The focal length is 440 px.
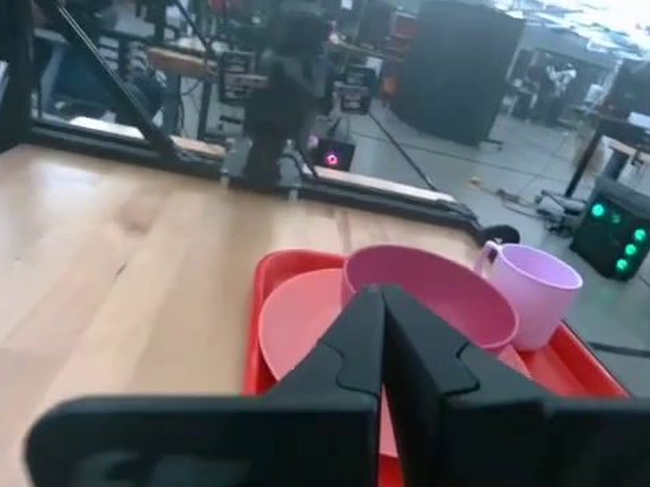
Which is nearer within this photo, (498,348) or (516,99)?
(498,348)

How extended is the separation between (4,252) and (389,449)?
1.263ft

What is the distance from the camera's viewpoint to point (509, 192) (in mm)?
4491

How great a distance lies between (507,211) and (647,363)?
1.925 meters

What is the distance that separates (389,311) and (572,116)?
5.546m

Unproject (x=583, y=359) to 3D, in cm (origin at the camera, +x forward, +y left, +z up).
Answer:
(44.7, -26.8, -11.9)

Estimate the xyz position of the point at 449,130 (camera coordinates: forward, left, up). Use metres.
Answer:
(5.133, -1.461, 1.320)

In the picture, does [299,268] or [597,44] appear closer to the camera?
[299,268]

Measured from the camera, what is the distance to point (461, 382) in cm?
6.2

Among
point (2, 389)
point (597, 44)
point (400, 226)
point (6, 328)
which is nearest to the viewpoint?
point (2, 389)

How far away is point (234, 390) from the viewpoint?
1.099 feet

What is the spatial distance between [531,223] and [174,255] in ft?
12.696

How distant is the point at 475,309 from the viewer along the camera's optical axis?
1.328 feet

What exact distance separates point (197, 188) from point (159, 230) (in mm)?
153

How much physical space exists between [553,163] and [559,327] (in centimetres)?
485.6

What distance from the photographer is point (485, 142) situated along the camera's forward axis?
5086 mm

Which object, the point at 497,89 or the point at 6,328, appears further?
the point at 497,89

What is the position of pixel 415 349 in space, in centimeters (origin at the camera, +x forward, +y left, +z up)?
(7.4, -1.5, -1.8)

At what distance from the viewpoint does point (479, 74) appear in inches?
190.66

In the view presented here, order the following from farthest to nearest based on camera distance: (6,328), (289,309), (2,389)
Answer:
(289,309), (6,328), (2,389)

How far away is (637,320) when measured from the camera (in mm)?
2657

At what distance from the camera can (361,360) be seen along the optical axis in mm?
69

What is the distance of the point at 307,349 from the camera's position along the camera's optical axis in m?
0.381
